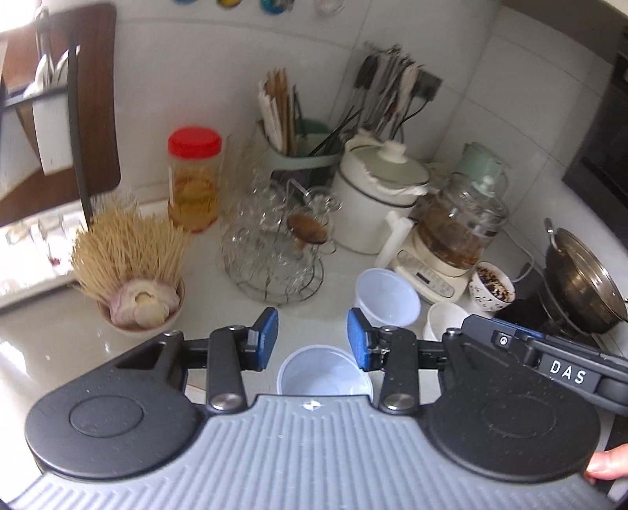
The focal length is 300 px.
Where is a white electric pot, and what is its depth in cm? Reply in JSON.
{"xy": [376, 181], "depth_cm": 49.5}
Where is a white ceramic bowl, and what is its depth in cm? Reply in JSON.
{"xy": [482, 296], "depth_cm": 54.7}
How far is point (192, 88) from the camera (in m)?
0.42
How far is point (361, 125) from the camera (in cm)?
64.1
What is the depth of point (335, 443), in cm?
4.7
